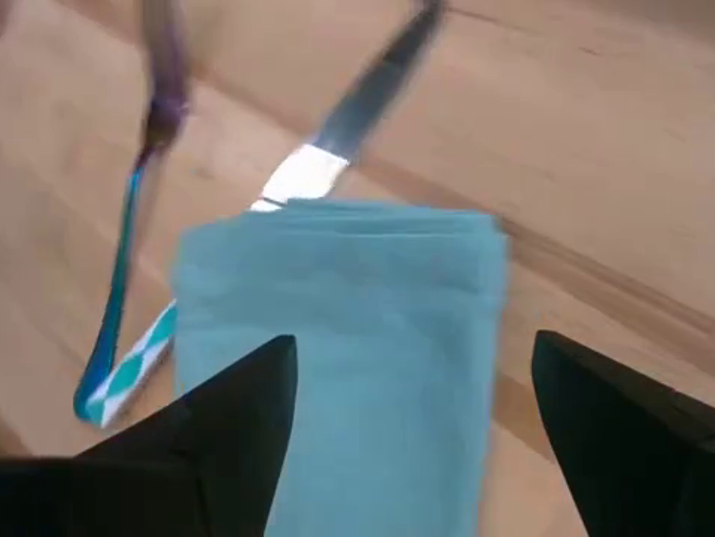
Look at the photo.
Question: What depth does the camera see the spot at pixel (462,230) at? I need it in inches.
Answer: 5.7 in.

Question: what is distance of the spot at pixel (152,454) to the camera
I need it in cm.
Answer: 5.7 cm.

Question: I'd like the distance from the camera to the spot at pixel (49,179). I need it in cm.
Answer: 26.9 cm.

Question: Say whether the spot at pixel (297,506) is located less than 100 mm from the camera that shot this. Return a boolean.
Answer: False

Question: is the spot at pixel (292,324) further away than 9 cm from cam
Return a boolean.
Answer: True

